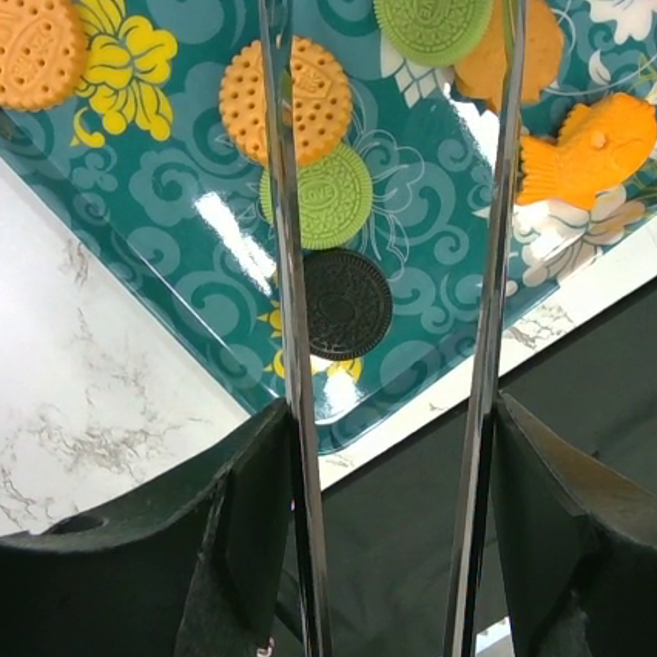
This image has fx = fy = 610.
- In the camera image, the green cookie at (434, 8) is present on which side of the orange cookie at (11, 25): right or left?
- Right.
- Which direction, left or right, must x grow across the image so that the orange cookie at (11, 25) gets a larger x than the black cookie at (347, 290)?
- Left.
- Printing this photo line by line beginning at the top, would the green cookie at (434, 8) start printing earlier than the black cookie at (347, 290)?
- Yes.
